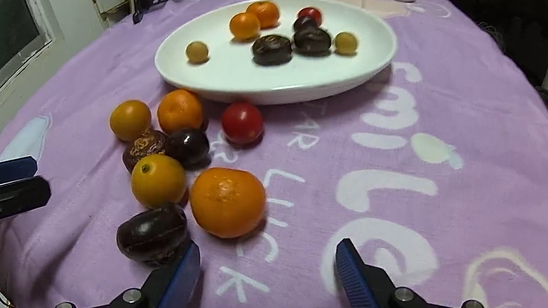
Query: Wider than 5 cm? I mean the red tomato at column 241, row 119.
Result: Nope
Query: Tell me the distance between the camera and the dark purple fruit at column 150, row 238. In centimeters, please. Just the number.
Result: 11.4
